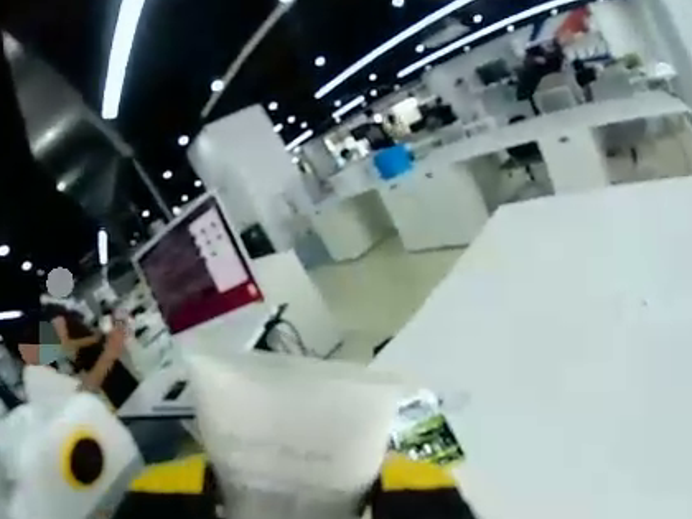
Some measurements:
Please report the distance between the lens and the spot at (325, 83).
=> 5408mm.
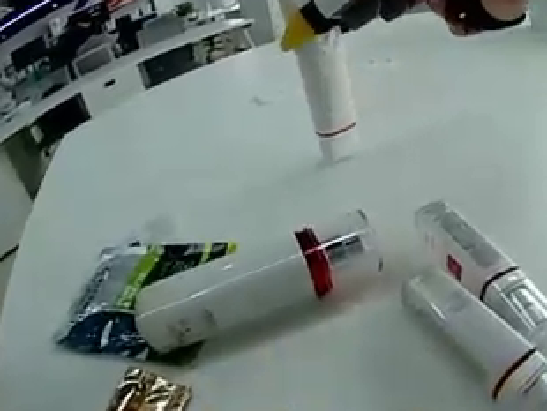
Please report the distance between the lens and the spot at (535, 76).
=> 491mm.
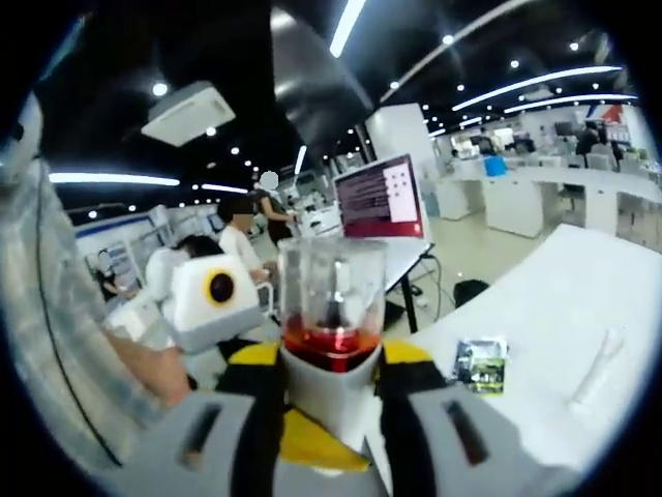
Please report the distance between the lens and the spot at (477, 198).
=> 3111mm.
